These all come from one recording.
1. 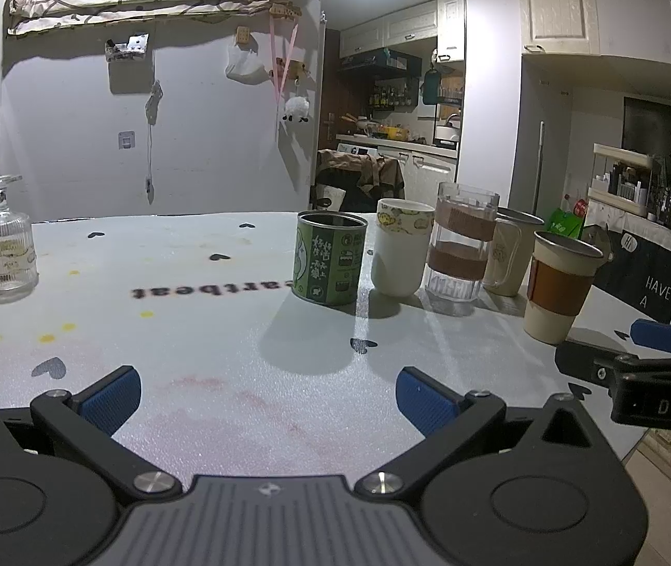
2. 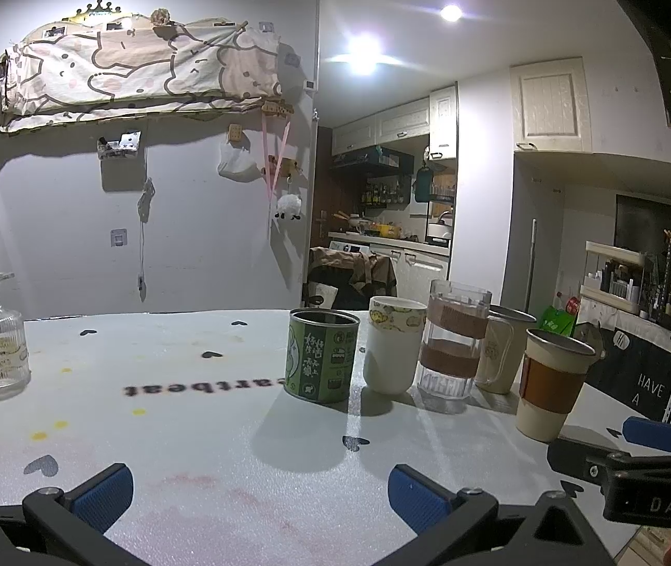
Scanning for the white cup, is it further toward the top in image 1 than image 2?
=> yes
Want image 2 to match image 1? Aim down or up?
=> down
